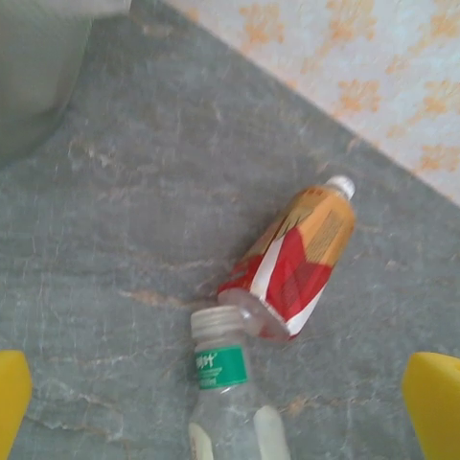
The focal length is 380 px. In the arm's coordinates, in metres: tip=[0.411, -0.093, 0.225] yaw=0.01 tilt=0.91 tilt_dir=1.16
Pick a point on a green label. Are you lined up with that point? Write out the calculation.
Green label: pixel (220, 366)
Going straight down, the gripper lands at: (82, 371)
Offset right in the image: about 0.089 m
Offset up in the image: about 0.002 m
Image right, in the arm's axes = (cos(yaw), sin(yaw)) = (cos(0.01), sin(0.01)) = (1.000, 0.010)
Image up, in the arm's axes = (-sin(yaw), cos(yaw)) = (-0.010, 1.000)
Move = offset right * image right + offset up * image up = 0.089 * (1.000, 0.010) + 0.002 * (-0.010, 1.000) = (0.089, 0.003) m
New position = tip + move = (0.411, -0.093) + (0.089, 0.003) = (0.500, -0.090) m
Length of the move = sqrt(0.089^2 + 0.003^2) = 0.089 m
Lined up (within 0.02 m)? 0.089 >= 0.02, so no
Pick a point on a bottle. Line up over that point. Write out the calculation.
Bottle: pixel (276, 285)
Going straight down, the gripper lands at: (82, 371)
Offset right in the image: about 0.125 m
Offset up in the image: about 0.060 m
Image right, in the arm's axes = (cos(yaw), sin(yaw)) = (cos(0.01), sin(0.01)) = (1.000, 0.010)
Image up, in the arm's axes = (-sin(yaw), cos(yaw)) = (-0.010, 1.000)
Move = offset right * image right + offset up * image up = 0.125 * (1.000, 0.010) + 0.060 * (-0.010, 1.000) = (0.124, 0.061) m
New position = tip + move = (0.411, -0.093) + (0.124, 0.061) = (0.535, -0.032) m
Length of the move = sqrt(0.124^2 + 0.061^2) = 0.138 m
Lined up already (within 0.02 m)? 0.138 >= 0.02, so no
